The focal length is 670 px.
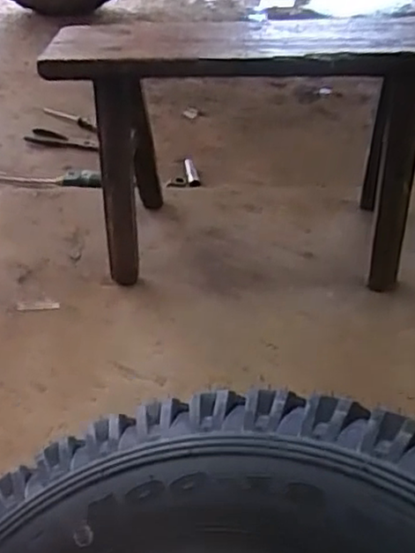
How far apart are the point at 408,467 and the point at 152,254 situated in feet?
2.22

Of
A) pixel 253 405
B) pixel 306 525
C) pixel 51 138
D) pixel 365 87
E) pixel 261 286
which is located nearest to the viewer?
pixel 306 525

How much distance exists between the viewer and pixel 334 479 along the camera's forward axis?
1.281ft

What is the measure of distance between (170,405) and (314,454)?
4.33 inches

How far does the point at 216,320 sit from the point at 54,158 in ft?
1.93

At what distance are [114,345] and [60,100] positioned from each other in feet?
2.55

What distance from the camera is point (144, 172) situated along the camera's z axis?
41.92 inches

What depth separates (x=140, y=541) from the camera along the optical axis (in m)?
0.41

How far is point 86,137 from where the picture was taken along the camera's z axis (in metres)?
1.38

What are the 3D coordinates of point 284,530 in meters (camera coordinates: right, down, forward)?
(0.045, 0.149, 0.391)

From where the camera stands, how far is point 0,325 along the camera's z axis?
0.91 meters

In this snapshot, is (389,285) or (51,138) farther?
(51,138)

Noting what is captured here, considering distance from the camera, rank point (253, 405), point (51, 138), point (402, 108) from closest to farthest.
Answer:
point (253, 405) < point (402, 108) < point (51, 138)

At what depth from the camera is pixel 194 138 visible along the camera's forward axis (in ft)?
4.53

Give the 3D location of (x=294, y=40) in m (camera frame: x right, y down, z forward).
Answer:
(0.110, -0.302, 0.867)

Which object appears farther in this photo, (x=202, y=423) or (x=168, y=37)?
(x=168, y=37)

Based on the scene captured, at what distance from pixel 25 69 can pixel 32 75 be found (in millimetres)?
51

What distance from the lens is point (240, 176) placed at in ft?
3.95

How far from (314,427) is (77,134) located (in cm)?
109.3

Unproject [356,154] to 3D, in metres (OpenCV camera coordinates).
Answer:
(0.267, -0.220, 1.226)

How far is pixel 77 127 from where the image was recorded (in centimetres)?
139.3

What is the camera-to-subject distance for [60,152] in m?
1.32

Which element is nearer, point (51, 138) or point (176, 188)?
point (176, 188)
